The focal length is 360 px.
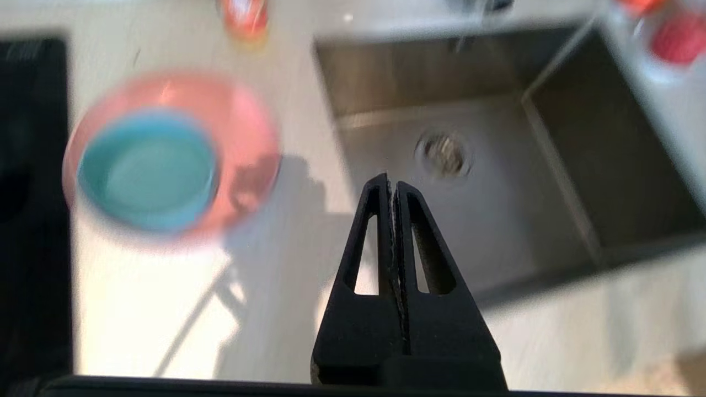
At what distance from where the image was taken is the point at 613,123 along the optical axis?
0.623 meters

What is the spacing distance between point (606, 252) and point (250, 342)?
0.667m

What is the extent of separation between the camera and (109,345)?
32.1 cm

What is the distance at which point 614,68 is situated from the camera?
0.606 m

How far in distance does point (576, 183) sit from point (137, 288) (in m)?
0.761

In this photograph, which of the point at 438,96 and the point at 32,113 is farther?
the point at 438,96

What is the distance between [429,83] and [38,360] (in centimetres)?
66.1

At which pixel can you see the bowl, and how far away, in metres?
(146, 169), 0.380 metres

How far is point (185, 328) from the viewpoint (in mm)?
335

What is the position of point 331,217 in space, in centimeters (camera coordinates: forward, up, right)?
(40.3, -1.7, -2.7)

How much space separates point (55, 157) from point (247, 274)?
235 millimetres

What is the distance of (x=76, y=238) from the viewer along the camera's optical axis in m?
0.347

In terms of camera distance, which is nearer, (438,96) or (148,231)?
(148,231)

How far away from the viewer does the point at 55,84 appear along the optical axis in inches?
15.59

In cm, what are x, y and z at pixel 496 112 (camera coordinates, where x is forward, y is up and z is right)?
(79.2, 20.0, 31.3)

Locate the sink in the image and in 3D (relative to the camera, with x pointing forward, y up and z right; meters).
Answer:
(497, 209), at (0.701, -0.015, 0.280)

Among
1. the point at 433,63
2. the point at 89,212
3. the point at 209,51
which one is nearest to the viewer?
the point at 89,212

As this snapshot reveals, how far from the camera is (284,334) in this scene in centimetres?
34.8

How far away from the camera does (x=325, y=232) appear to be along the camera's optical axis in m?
0.394
